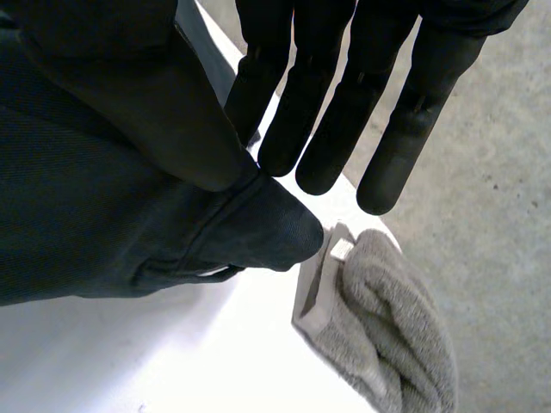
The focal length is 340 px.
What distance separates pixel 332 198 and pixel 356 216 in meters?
0.071

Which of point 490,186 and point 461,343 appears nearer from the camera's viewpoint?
point 490,186

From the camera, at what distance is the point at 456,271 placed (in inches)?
28.10

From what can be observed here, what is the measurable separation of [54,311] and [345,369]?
23.3 centimetres

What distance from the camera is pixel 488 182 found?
632 millimetres

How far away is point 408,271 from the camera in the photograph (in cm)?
40.1

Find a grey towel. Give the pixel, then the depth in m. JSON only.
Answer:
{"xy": [397, 327], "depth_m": 0.324}

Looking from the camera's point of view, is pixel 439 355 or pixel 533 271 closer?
pixel 439 355

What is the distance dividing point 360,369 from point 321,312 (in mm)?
59

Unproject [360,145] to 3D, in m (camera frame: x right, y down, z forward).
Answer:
(0.175, -0.116, 0.678)

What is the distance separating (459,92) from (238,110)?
595mm

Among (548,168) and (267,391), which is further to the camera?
(548,168)

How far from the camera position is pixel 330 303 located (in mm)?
311

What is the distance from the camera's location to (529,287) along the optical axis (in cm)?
67.9

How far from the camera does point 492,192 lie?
0.636m

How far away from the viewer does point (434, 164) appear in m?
0.650

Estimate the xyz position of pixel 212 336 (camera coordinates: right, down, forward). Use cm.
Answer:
(-4.1, 9.1, 23.1)

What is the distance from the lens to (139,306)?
0.205 m
